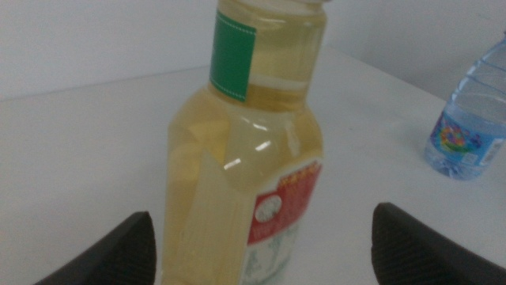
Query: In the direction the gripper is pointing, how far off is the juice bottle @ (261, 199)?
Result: 1.9 centimeters.
